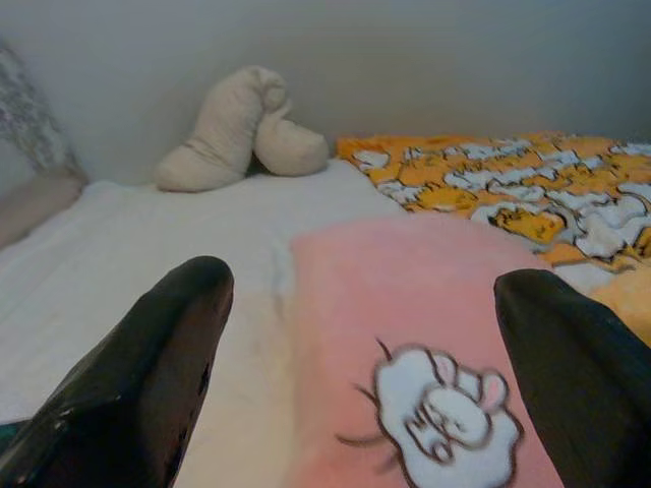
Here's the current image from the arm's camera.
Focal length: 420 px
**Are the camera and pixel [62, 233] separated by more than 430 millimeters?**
Yes.

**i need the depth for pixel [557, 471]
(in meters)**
It's 0.078 meters away.

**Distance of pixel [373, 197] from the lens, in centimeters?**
That's 87.3 centimeters.

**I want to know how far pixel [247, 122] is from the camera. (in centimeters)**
106.2 centimeters from the camera.

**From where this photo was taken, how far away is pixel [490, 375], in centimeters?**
Looks like 22.0 centimeters.

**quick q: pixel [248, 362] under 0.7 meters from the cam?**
Yes.

